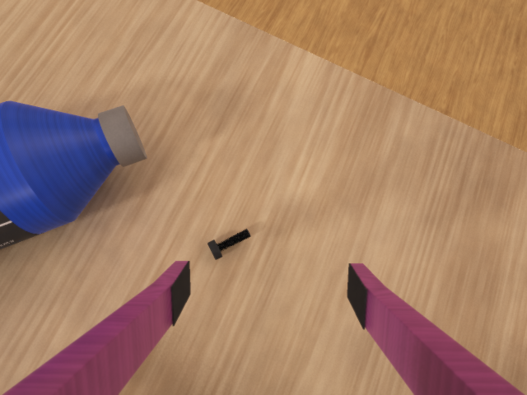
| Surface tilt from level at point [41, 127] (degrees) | 34 |
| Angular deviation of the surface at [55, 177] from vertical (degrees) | 37 |
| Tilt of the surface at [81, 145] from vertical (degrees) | 52 |
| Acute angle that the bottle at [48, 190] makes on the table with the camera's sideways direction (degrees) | 25 |
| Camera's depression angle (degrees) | 74 |
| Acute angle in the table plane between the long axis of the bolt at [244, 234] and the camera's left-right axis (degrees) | 28 |
